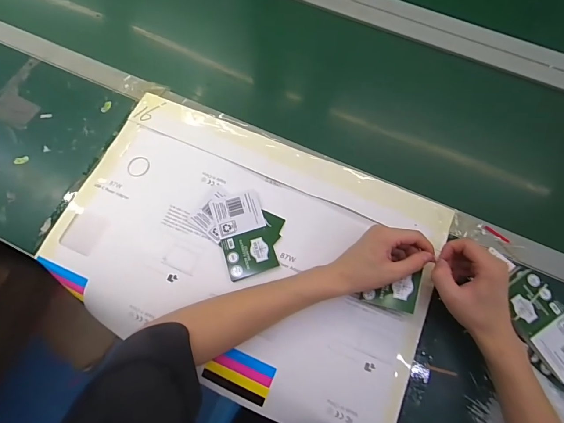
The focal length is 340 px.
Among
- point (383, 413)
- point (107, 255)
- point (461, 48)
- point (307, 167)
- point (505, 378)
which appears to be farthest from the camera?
point (461, 48)

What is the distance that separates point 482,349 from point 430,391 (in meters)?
0.087

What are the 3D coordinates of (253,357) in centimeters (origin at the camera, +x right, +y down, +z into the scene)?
(-3.8, 19.3, 45.2)

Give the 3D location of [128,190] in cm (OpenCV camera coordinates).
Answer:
(-23.9, -3.3, 53.5)

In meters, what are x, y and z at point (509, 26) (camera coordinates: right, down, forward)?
(0.649, -0.528, 0.969)

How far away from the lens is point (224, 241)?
499mm

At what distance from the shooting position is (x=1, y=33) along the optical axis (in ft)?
2.187

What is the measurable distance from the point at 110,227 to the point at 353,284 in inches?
14.31

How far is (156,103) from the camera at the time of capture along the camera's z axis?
0.589 meters

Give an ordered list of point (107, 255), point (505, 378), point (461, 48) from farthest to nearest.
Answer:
point (461, 48) → point (107, 255) → point (505, 378)

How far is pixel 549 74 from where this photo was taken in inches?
37.11

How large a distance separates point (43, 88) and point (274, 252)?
0.513 m

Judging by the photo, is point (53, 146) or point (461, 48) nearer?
point (53, 146)

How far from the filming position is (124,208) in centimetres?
52.4

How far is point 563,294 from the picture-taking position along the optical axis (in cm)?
45.4

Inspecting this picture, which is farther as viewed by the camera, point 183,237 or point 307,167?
point 307,167

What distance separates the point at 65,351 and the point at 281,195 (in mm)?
967

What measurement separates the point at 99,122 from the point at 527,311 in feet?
2.311

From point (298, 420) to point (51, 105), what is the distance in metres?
0.636

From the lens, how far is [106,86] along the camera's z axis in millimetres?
609

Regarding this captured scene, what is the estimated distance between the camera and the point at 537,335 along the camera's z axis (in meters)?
0.433

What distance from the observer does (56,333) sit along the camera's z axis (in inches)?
42.79

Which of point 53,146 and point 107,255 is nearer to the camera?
point 107,255
